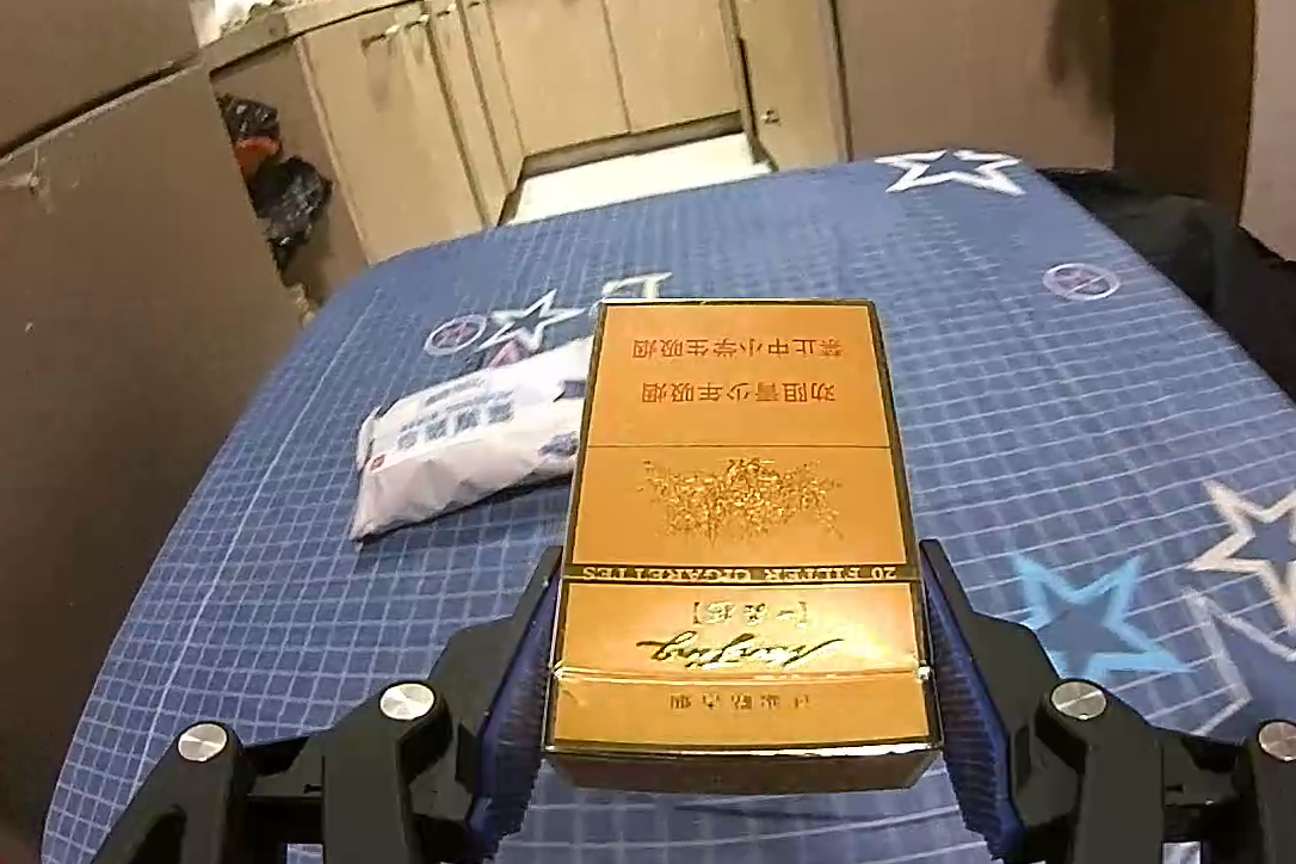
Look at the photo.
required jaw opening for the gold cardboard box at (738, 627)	5.3 cm
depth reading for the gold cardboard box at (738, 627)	9.9 cm
